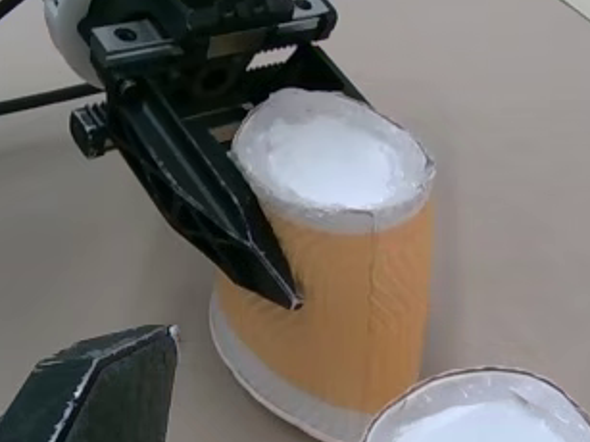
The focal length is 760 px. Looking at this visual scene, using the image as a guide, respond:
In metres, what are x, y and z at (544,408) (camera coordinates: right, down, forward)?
(0.052, 0.039, 0.151)

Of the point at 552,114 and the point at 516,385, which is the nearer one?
the point at 516,385

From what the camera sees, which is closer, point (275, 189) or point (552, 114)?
point (275, 189)

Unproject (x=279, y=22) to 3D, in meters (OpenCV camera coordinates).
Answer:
(-0.004, -0.058, 0.234)

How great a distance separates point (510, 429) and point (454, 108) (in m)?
0.24

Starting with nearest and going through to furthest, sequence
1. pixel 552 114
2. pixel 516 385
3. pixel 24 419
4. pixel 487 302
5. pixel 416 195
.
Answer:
1. pixel 24 419
2. pixel 516 385
3. pixel 416 195
4. pixel 487 302
5. pixel 552 114

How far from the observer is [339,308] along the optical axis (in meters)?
0.21

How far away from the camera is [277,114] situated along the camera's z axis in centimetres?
22.1

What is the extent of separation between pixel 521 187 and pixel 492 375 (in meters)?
0.18

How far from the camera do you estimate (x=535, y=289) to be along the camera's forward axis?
28.1 centimetres

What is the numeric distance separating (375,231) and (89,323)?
116 millimetres

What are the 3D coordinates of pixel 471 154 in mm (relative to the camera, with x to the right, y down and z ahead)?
(80, -29, 341)

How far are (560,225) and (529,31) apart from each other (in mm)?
159

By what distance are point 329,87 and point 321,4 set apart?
2.6 cm

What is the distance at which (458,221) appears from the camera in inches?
12.16

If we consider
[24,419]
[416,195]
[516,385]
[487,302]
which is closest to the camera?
[24,419]

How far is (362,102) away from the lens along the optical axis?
0.23 metres

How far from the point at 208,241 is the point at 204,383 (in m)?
0.06

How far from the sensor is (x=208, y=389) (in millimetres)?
242

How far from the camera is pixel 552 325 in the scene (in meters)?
0.27

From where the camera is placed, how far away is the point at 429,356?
255 millimetres

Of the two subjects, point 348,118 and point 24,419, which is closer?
point 24,419

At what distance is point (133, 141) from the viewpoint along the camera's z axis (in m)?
0.22
